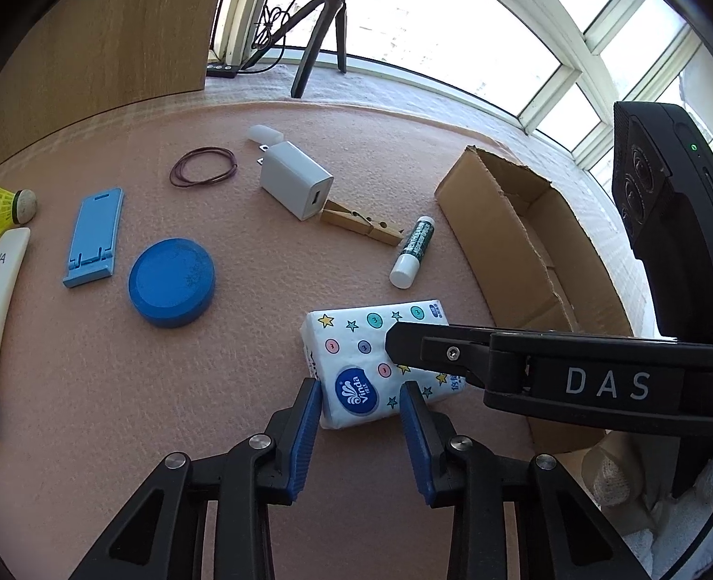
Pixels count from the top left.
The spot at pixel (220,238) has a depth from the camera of sixteen centimetres.
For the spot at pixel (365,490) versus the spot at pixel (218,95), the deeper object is the spot at pixel (218,95).
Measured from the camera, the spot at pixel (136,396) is ten centimetres away.
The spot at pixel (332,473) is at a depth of twelve centimetres.
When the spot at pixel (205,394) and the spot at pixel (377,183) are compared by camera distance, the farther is the spot at pixel (377,183).
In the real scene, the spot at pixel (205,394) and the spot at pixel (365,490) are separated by nine centimetres, point to point.
